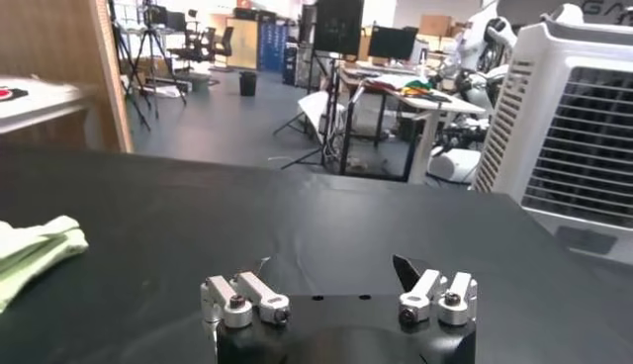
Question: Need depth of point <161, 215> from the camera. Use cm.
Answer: 45.3 cm

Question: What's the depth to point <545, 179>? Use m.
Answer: 1.025 m

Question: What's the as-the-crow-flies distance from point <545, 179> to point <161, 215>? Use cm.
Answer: 110.2 cm

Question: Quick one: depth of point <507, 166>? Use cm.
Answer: 109.5 cm

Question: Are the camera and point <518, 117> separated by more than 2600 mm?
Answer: no

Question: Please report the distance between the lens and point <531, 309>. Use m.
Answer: 0.365 m

